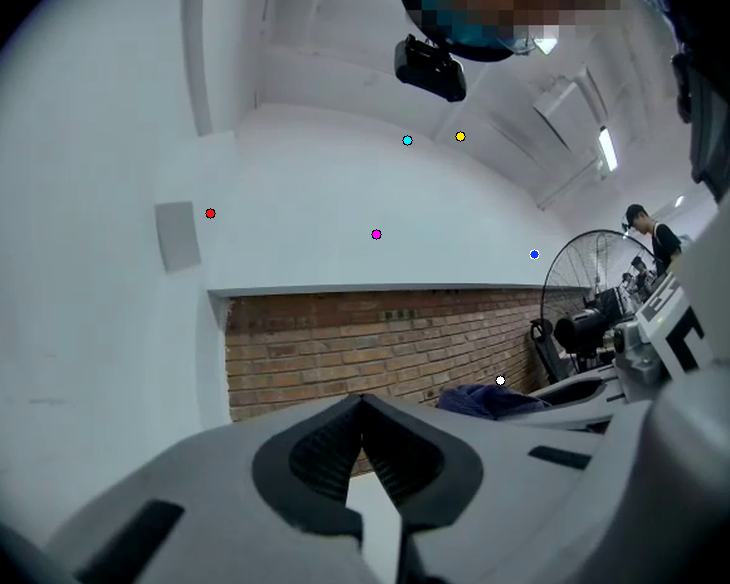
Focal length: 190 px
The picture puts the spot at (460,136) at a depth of 162 cm.
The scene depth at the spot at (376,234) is 86 cm.
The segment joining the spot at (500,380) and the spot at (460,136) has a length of 233 cm.
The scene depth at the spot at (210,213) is 56 cm.
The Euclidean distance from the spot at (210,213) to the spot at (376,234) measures 69 cm.
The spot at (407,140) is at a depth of 139 cm.
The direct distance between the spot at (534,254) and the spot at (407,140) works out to 155 cm.
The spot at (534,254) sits 146 cm from the camera.
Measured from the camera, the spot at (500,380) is 99 cm away.
